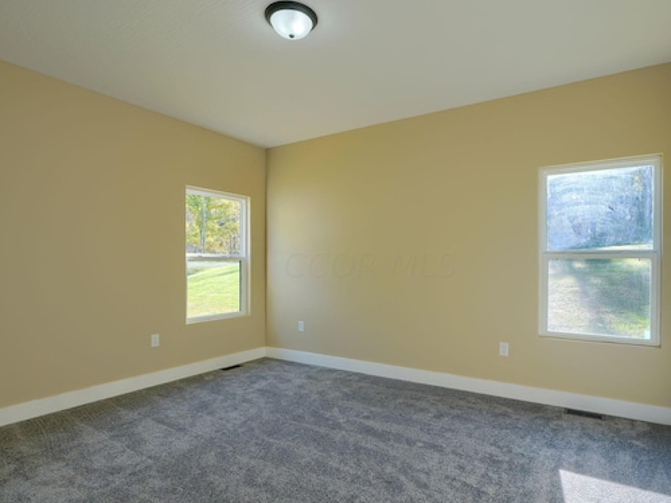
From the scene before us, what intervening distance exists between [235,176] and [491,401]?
369 centimetres

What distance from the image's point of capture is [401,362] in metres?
3.88

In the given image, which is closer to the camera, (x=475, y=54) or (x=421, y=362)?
(x=475, y=54)

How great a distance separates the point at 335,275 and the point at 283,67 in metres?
2.24

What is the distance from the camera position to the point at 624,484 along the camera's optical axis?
188 centimetres

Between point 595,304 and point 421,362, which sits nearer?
point 595,304

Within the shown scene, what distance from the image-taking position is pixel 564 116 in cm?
303

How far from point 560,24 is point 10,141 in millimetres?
3941

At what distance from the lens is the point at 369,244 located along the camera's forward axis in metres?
4.17

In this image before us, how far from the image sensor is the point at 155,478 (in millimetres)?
2162

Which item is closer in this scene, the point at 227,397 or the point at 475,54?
the point at 475,54

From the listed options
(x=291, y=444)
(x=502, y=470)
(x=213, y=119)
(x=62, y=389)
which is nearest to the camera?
(x=502, y=470)

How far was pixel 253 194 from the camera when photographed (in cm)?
492

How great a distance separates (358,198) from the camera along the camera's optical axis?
4.26 meters

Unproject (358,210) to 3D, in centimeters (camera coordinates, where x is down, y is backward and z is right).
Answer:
(-45, -426, 28)

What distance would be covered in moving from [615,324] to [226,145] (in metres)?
4.32

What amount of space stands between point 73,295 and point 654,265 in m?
4.65

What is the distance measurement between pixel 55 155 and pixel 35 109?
1.14 feet

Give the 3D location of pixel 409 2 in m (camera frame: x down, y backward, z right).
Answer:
(-1.41, -2.18, 0.43)

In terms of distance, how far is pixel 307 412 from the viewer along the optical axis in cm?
306

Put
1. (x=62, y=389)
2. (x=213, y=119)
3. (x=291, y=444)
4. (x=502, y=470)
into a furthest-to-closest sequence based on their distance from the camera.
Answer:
(x=213, y=119)
(x=62, y=389)
(x=291, y=444)
(x=502, y=470)

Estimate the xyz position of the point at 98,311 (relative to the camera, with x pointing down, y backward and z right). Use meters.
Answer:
(0.53, -3.55, -2.06)

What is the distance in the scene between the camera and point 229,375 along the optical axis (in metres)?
4.11
